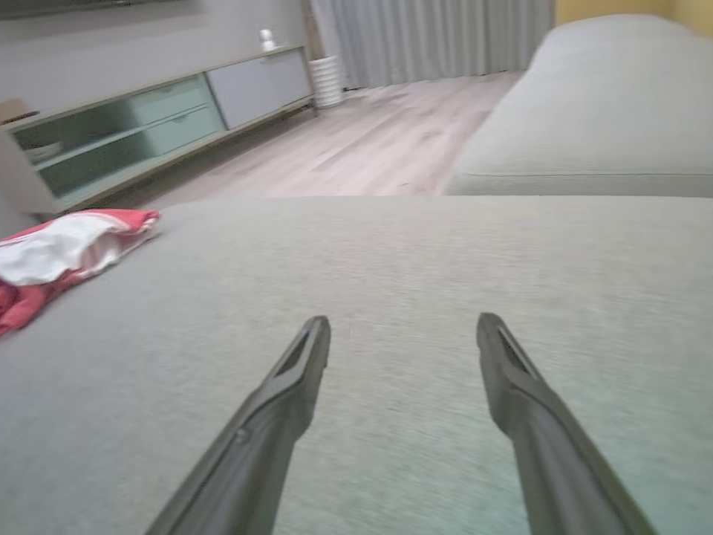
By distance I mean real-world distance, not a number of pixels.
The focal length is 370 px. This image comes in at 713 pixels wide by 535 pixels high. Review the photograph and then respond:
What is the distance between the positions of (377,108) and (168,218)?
265.5 cm

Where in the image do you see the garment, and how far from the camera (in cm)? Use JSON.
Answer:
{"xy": [25, 272], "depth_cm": 36.1}

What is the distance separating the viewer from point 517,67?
3094 millimetres

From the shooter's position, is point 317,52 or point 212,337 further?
point 317,52

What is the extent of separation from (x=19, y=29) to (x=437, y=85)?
261.9 cm

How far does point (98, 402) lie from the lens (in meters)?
0.227

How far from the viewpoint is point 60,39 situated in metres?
1.901

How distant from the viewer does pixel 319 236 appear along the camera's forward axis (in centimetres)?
33.7

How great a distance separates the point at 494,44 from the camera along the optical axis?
3.103 metres

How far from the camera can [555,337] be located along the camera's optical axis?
6.67 inches

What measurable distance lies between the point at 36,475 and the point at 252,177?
1.916 m

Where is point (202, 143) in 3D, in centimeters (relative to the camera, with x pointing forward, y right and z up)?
(221.5, -86.0, 69.6)

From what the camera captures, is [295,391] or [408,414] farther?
[408,414]

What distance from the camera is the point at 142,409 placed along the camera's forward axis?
0.210m

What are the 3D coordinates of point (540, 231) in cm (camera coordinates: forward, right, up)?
(25.7, 13.4, 2.7)

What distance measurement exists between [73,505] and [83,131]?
220.9cm

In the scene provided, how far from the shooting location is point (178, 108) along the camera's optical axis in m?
2.087

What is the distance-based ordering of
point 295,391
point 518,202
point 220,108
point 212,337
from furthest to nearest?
1. point 220,108
2. point 518,202
3. point 212,337
4. point 295,391
